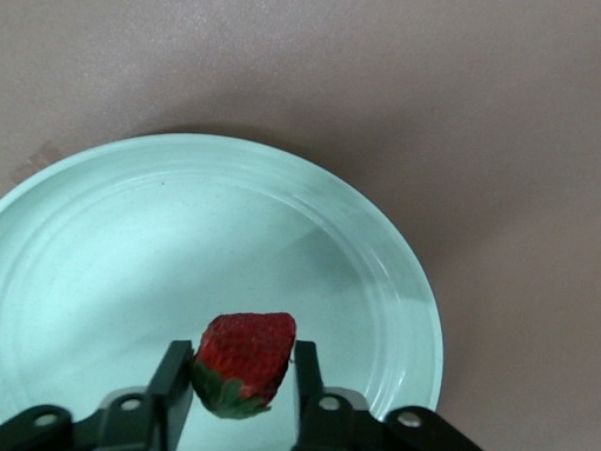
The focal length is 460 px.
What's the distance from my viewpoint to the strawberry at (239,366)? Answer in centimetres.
I'd estimate 14 centimetres.
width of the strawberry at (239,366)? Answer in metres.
It's about 0.03 metres across.
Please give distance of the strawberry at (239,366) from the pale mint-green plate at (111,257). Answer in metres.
Somewhere around 0.08 metres.
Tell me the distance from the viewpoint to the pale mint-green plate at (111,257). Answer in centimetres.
It's about 18 centimetres away.
